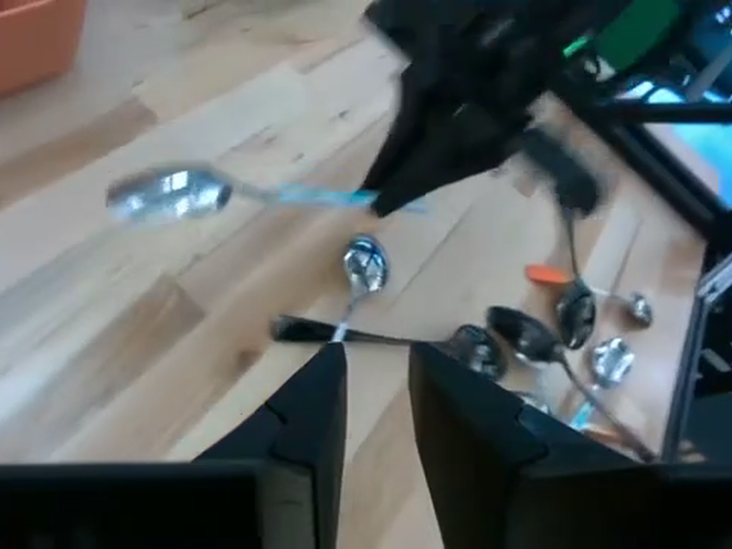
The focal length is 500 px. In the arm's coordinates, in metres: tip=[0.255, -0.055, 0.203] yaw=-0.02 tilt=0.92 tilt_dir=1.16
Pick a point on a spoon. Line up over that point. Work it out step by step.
Spoon: pixel (613, 357)
Where the gripper would land: (185, 468)
Offset right in the image ~ 0.375 m
Offset up in the image ~ 0.113 m
Image right, in the arm's axes = (cos(yaw), sin(yaw)) = (cos(-0.02), sin(-0.02)) = (1.000, -0.020)
Image up, in the arm's axes = (-sin(yaw), cos(yaw)) = (0.020, 1.000)
Move = offset right * image right + offset up * image up = 0.375 * (1.000, -0.020) + 0.113 * (0.020, 1.000) = (0.377, 0.106) m
New position = tip + move = (0.255, -0.055) + (0.377, 0.106) = (0.632, 0.051) m
Length of the move = sqrt(0.377**2 + 0.106**2) = 0.392 m
Lined up already (within 0.02 m)? 0.392 >= 0.02, so no
